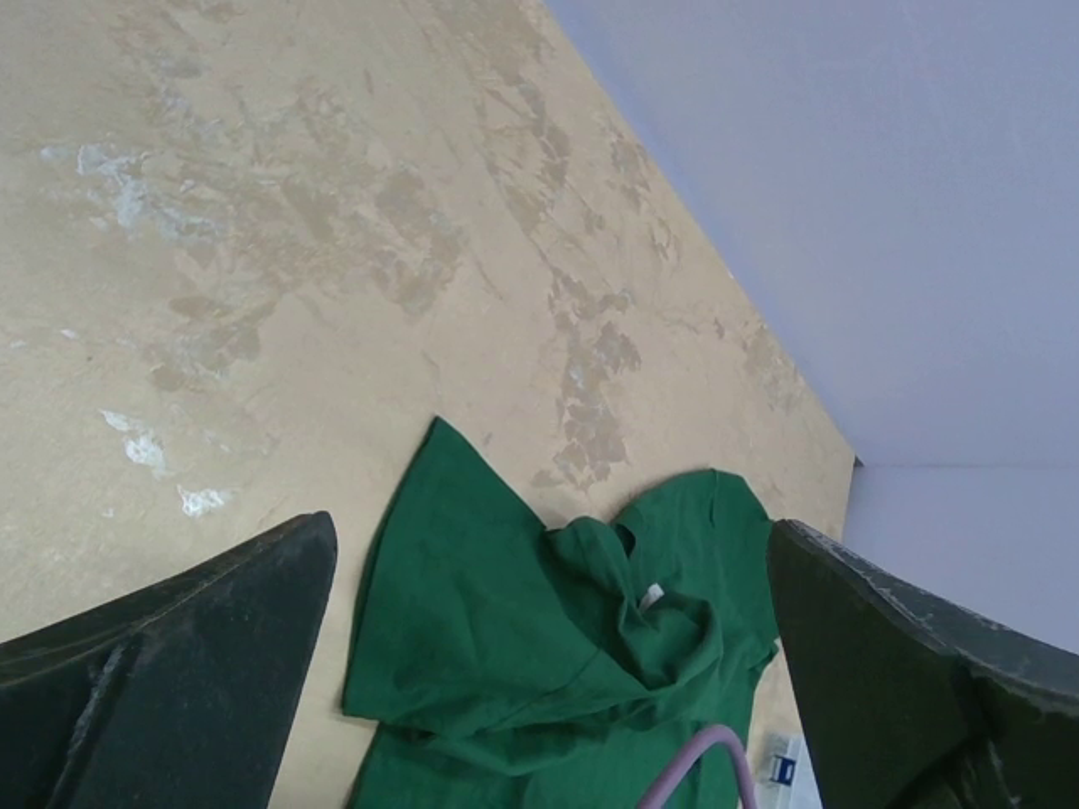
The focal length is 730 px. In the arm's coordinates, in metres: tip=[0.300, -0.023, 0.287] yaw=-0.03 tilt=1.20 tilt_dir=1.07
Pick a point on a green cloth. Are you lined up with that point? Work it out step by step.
Green cloth: at (538, 686)
Where the gripper would land if lowered straight down: (92, 512)
Error right in the image ≈ 0.219 m
Error up in the image ≈ -0.100 m
Image right, in the arm's axes = (cos(yaw), sin(yaw)) = (cos(-0.03), sin(-0.03)) = (1.000, -0.030)
Image up, in the arm's axes = (-sin(yaw), cos(yaw)) = (0.030, 1.000)
Move = error right * image right + error up * image up = 0.219 * (1.000, -0.030) + (-0.100) * (0.030, 1.000) = (0.216, -0.107) m
Goal = tip + move = (0.300, -0.023) + (0.216, -0.107) = (0.516, -0.130) m
Length of the move = sqrt(0.216^2 + (-0.107)^2) = 0.241 m
Lined up (within 0.02 m)? 0.241 >= 0.02, so no
